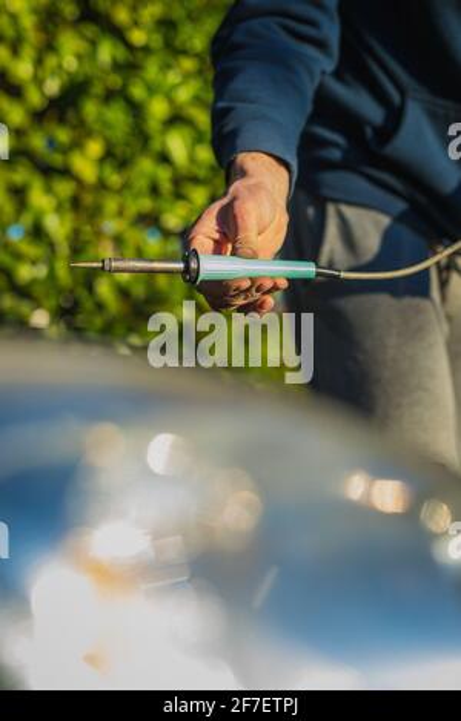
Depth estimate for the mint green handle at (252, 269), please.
205.0 centimetres.
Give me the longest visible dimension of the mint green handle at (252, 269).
12.0 centimetres.
